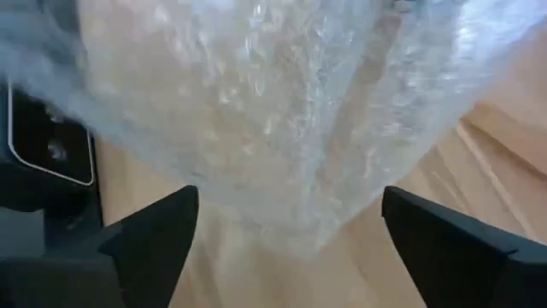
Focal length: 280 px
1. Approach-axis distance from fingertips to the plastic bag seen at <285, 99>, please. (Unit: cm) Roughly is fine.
Approximately 5 centimeters.
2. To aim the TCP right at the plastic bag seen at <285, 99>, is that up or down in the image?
Up.
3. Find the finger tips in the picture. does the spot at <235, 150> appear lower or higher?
Higher.
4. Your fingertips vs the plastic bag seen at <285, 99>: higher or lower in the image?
Lower.
